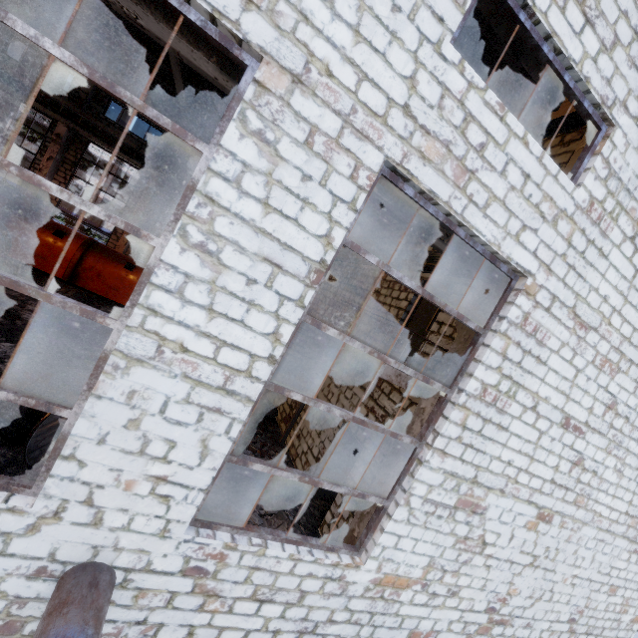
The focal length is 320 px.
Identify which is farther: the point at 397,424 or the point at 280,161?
the point at 397,424

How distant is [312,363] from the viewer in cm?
1170

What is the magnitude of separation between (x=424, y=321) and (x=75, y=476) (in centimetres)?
740

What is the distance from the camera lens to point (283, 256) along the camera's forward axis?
3.57 m

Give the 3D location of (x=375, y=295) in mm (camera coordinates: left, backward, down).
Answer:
(-1770, -10023, -736)

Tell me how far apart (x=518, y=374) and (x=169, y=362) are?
519 centimetres

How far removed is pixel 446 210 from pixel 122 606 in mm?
6358

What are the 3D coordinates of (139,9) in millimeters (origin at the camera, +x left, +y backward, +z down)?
(1908, -3383, -3282)

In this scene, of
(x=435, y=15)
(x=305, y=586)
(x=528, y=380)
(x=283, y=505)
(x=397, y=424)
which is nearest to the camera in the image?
(x=435, y=15)

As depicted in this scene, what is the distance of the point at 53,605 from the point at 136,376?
241 centimetres

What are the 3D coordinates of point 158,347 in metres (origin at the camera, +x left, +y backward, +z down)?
(1.70, -3.36, 0.30)

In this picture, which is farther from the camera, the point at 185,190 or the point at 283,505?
the point at 283,505

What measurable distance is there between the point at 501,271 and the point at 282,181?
357 cm

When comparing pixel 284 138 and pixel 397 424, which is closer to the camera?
pixel 284 138

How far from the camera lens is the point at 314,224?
3.61 meters

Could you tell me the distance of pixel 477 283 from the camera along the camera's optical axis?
6.16 m

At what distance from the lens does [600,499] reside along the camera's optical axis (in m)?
6.86

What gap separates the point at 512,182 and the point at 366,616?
23.3 ft

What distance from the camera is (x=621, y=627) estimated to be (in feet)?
28.3

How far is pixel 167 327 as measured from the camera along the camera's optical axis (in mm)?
3352

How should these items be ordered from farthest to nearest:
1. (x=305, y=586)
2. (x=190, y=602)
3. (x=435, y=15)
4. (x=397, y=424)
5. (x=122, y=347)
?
(x=397, y=424) → (x=305, y=586) → (x=190, y=602) → (x=435, y=15) → (x=122, y=347)

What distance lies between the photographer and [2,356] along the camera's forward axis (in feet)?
24.7

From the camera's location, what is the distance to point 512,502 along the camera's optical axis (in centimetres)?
589
